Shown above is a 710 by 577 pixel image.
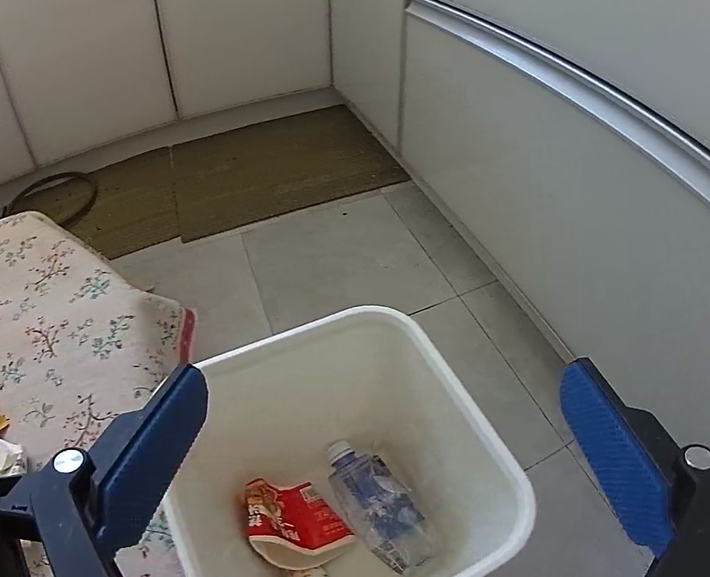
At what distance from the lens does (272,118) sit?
1.077 meters

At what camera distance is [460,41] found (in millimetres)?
504

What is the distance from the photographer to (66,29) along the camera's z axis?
67.6 centimetres

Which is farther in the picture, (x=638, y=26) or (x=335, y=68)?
(x=335, y=68)

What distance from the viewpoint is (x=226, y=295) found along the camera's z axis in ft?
2.353

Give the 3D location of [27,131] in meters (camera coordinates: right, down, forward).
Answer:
(-0.799, -0.347, 0.791)

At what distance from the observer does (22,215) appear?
0.456 meters

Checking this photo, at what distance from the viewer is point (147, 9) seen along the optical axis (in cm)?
73.2

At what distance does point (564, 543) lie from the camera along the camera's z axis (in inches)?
17.12

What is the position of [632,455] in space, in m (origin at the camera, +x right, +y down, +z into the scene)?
(0.052, 0.033, 0.068)

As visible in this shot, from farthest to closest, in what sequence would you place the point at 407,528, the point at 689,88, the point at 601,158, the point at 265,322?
the point at 265,322 → the point at 407,528 → the point at 601,158 → the point at 689,88

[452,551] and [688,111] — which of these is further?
[452,551]

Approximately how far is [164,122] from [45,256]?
653 mm

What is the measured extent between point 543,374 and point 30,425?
0.630 metres

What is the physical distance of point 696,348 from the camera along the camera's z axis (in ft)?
1.035

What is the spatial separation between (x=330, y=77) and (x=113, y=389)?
967 mm

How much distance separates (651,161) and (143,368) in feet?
1.531

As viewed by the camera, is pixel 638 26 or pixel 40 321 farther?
pixel 40 321

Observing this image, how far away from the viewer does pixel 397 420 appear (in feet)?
1.414

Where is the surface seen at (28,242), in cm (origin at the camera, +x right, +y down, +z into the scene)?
(-40.0, -4.4, 42.6)

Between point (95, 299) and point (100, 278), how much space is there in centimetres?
2.9

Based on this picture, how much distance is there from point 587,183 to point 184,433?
0.433m

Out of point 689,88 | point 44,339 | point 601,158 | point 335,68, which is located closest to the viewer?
point 689,88
